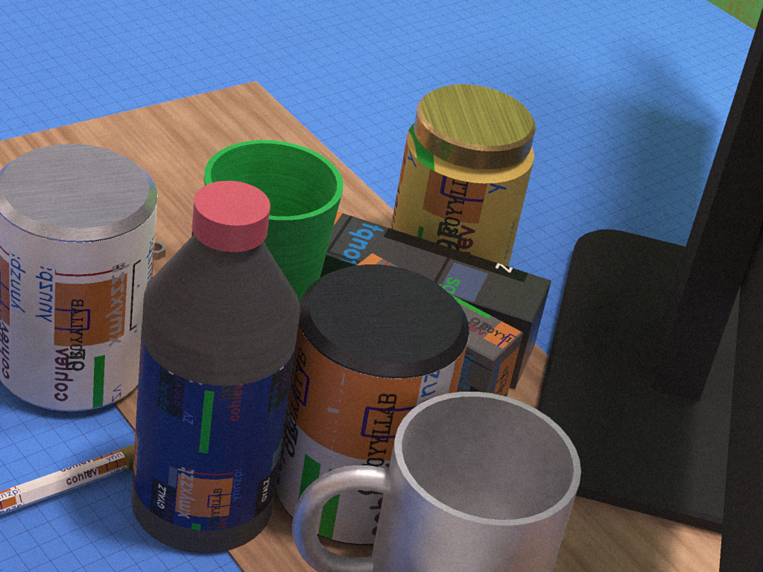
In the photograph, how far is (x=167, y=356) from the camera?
2.109ft

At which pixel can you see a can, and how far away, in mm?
[74, 275], 707 mm

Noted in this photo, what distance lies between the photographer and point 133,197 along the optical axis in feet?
2.362

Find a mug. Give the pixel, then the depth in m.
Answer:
[466, 474], 0.700 m

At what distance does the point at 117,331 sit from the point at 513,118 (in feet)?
0.784

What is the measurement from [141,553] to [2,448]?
0.090 m

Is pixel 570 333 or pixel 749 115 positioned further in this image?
pixel 570 333

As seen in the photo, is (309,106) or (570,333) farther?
(309,106)

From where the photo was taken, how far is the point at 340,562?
67.6 cm

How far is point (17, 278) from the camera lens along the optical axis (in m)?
0.716

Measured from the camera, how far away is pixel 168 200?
909 mm

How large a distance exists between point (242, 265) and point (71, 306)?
123 millimetres

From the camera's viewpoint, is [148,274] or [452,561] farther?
[148,274]

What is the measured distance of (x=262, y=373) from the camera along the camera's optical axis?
649 mm

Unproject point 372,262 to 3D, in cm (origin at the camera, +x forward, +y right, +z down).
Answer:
(77.4, -0.5, -1.1)

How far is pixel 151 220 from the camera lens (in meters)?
0.723

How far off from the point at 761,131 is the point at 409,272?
0.567 ft

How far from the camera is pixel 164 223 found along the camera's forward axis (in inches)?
35.08

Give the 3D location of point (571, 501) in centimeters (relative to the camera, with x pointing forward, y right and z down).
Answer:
(63.4, 7.5, 8.6)
